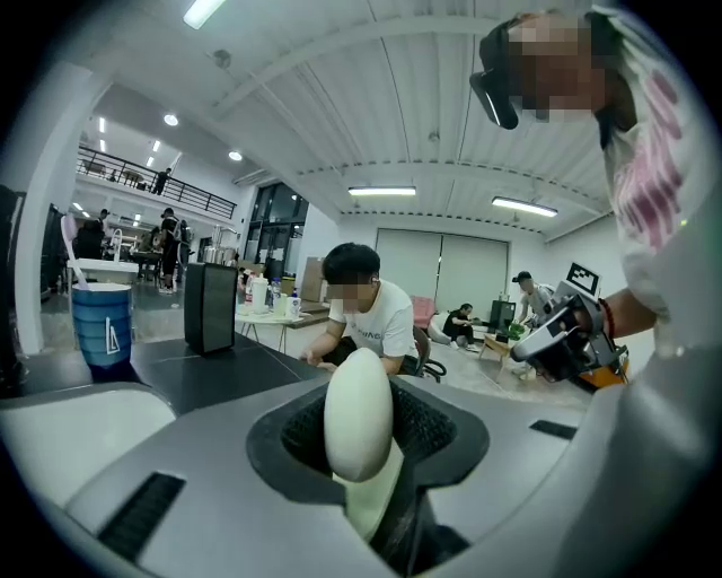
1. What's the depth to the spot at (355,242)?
Estimated at 455.2 cm.
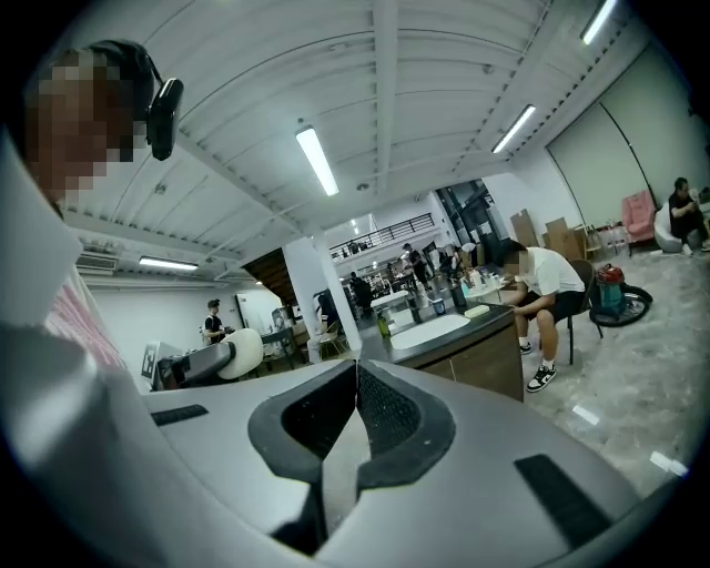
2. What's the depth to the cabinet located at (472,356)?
Estimated at 64.7 cm.
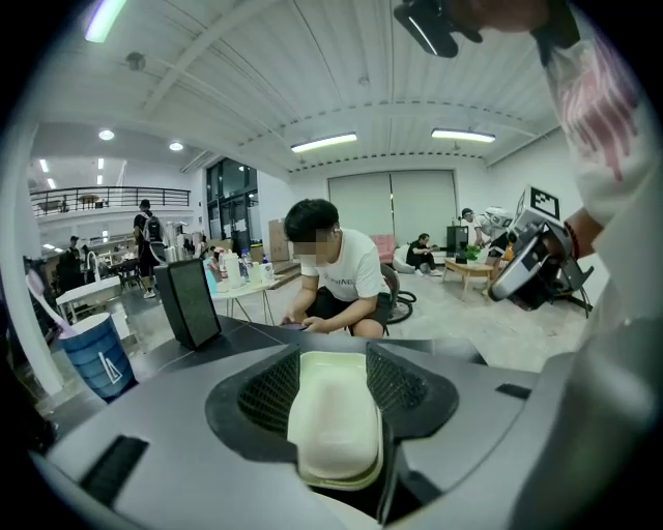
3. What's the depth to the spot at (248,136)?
Estimated at 215.3 cm.
